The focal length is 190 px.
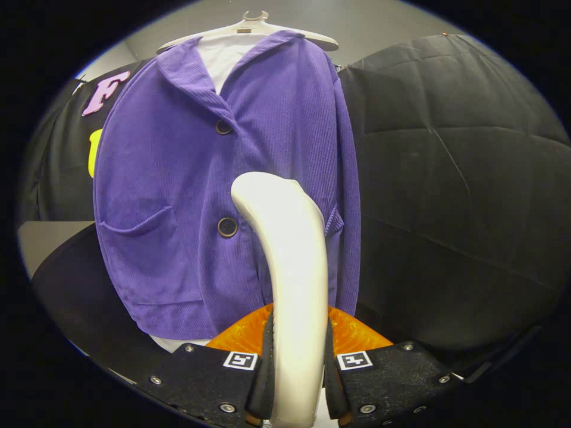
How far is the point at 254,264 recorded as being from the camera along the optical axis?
205 millimetres

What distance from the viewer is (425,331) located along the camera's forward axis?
0.39 meters

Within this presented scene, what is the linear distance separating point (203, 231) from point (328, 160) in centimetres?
18.0

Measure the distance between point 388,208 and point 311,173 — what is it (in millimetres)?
488

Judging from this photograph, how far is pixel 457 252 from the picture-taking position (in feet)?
1.17

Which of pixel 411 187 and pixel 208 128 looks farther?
pixel 411 187

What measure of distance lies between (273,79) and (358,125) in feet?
2.25

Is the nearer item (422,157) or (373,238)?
(422,157)

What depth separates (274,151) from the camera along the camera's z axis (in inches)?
8.21

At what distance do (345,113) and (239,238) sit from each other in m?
0.25

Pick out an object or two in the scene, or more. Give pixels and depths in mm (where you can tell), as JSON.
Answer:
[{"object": "purple corduroy jacket", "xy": [217, 175], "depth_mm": 199}, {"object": "grey floor strip", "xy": [52, 238]}, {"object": "white shirt", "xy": [224, 56]}, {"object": "garment steamer", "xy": [286, 249]}, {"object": "white hanger", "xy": [251, 27]}]

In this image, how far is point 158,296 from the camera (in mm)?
205

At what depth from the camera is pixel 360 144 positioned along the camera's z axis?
2.418ft

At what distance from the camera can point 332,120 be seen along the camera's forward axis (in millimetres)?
238

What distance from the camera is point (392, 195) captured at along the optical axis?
0.59 m

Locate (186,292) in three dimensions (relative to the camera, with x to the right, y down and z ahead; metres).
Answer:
(-0.133, 0.116, 0.214)

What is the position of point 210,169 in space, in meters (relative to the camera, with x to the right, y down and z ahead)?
(-0.082, -0.056, 0.199)

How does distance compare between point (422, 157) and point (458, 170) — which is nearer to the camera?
point (458, 170)
